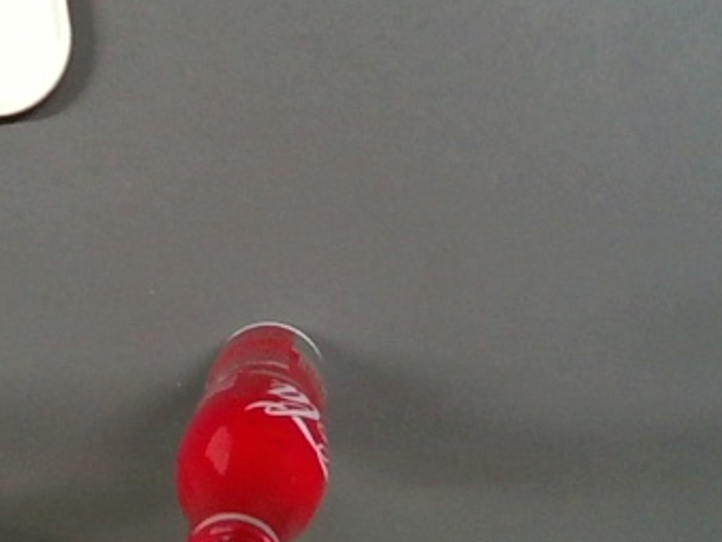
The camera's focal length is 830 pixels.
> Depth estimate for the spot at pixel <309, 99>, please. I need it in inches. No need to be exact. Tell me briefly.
Roughly 14 in from the viewpoint.
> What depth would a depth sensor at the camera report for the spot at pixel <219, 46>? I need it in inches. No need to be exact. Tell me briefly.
Estimated at 14 in.
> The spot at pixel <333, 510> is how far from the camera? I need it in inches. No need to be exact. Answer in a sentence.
That's 15 in.
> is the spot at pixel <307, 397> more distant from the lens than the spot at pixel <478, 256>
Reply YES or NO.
NO.
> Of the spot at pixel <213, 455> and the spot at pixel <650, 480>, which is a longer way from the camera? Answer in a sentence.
The spot at pixel <650, 480> is further.
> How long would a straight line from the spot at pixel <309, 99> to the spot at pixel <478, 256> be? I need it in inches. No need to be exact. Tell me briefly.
4 in or so.
